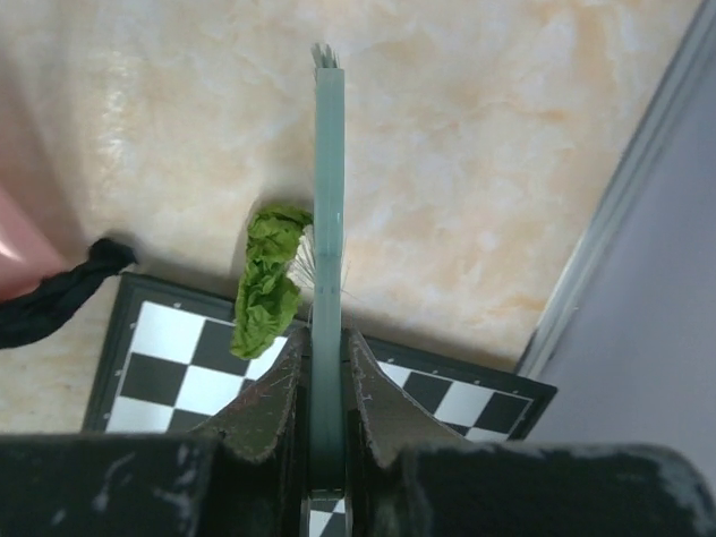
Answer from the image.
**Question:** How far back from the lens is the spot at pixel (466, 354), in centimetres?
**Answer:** 37

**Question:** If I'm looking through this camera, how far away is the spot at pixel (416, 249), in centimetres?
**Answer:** 32

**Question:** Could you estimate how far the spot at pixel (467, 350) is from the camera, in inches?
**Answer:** 14

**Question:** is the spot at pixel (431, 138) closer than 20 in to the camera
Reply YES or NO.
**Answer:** YES

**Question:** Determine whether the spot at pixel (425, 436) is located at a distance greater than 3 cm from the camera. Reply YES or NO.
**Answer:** YES

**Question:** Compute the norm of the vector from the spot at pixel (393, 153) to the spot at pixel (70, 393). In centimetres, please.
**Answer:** 26

